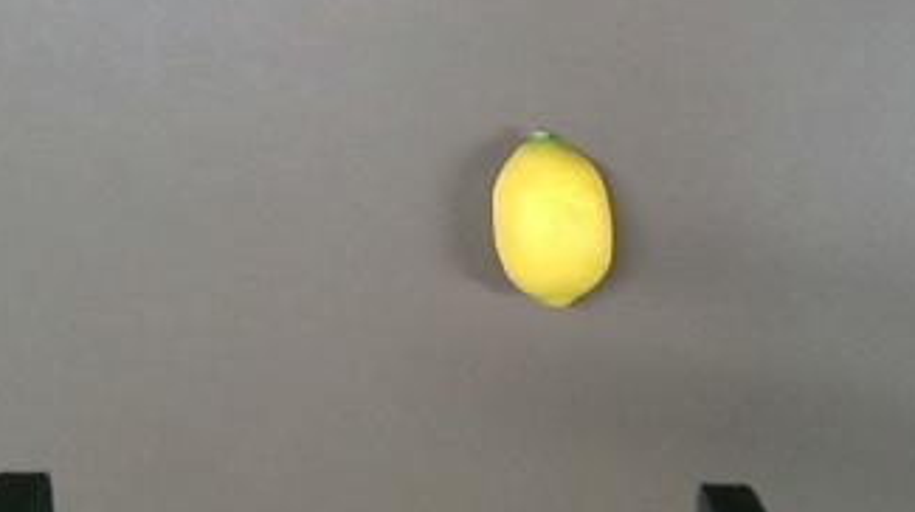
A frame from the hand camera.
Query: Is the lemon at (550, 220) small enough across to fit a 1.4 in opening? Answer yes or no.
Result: No
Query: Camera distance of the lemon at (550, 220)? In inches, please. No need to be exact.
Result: 22 in
